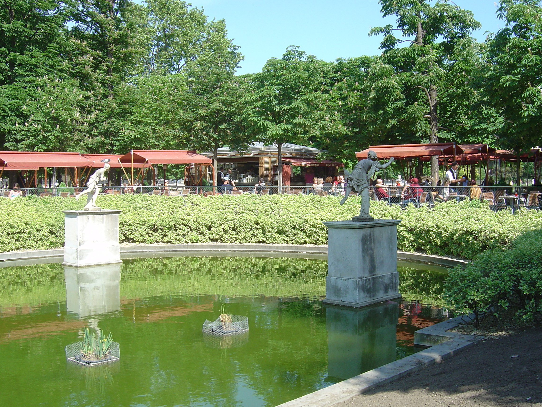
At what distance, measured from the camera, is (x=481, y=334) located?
711cm

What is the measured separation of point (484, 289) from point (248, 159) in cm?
3579

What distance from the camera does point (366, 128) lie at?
107 ft

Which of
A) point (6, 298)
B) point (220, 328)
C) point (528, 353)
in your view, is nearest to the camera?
point (528, 353)

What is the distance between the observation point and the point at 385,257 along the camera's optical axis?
33.8ft

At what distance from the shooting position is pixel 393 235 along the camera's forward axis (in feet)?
34.4

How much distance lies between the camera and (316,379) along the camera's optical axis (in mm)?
6443

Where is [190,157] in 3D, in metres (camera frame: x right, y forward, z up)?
(-4.37, 29.04, 2.50)

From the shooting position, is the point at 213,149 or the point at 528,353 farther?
the point at 213,149

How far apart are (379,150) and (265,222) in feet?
28.2

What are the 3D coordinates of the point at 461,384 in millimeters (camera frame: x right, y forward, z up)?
(1859, 5204, -1763)

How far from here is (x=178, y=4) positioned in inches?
2258

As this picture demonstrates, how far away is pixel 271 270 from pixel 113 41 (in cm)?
2775

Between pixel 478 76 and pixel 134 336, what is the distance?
1805 centimetres

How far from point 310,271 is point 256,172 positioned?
29631 mm

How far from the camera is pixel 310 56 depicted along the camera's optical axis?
35.8 metres

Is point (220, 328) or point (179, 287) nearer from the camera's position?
point (220, 328)

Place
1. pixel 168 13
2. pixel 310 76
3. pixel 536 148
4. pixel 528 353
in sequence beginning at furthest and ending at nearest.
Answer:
1. pixel 168 13
2. pixel 310 76
3. pixel 536 148
4. pixel 528 353

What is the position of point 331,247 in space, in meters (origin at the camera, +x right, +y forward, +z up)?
(1.14, 10.08, -0.83)

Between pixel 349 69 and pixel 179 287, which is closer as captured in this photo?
pixel 179 287

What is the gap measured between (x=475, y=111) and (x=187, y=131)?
16.6 meters

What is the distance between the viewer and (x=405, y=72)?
29.3m

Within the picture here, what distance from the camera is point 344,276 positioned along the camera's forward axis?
997 cm
